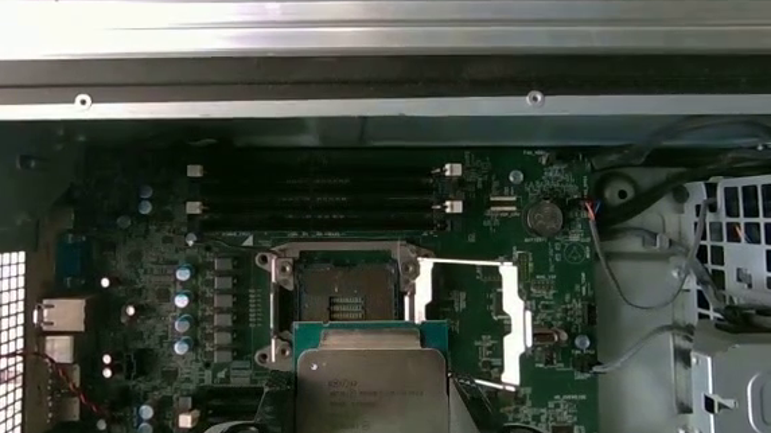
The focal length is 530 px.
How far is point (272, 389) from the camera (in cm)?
14.4
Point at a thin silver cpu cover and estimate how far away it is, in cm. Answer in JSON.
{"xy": [372, 408], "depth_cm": 15.0}
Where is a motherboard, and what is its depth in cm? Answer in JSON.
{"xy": [201, 253], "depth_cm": 30.7}
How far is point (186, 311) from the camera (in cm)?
30.4
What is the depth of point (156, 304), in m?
0.305
